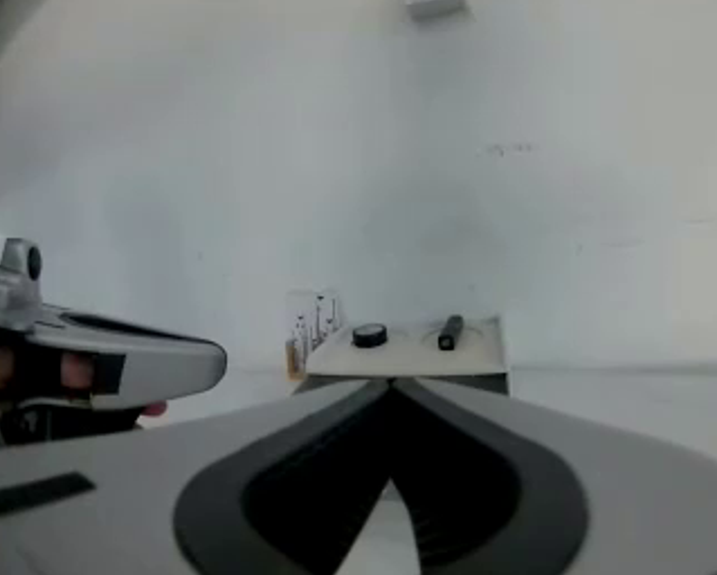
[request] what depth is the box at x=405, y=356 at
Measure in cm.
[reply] 42.5 centimeters
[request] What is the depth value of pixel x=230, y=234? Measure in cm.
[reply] 59.9 centimeters
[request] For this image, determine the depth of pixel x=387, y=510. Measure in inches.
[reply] 10.9 inches
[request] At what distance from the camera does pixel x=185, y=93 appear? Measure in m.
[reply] 0.570 meters
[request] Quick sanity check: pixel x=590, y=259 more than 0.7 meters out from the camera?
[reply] No
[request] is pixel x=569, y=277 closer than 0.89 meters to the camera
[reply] Yes
